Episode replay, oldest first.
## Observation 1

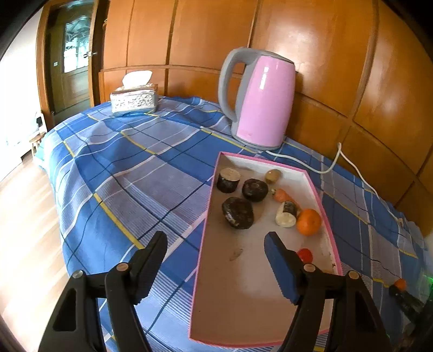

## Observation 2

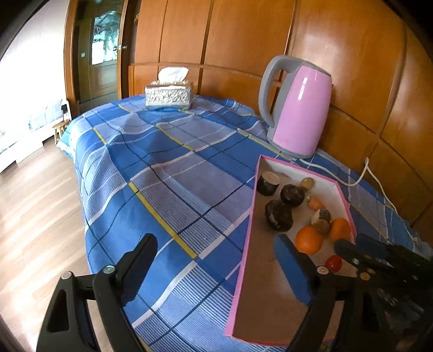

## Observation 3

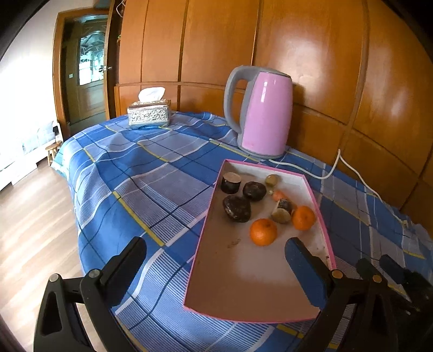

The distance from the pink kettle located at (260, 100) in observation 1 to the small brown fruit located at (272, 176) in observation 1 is 17.6 centimetres.
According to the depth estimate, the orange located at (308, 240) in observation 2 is 17.2 centimetres from the camera.
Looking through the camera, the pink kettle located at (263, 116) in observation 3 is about 37.5 centimetres away.
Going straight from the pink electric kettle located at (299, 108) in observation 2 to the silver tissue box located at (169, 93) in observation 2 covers 42.1 centimetres.
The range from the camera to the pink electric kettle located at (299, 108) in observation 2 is 31.2 centimetres.
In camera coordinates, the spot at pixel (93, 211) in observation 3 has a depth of 26.4 centimetres.
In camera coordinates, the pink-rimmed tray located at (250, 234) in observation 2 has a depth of 17.9 centimetres.
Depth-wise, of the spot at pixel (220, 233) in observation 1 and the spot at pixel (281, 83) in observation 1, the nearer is the spot at pixel (220, 233) in observation 1.
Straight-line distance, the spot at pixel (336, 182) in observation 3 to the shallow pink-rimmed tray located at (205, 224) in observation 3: 42.3 centimetres.
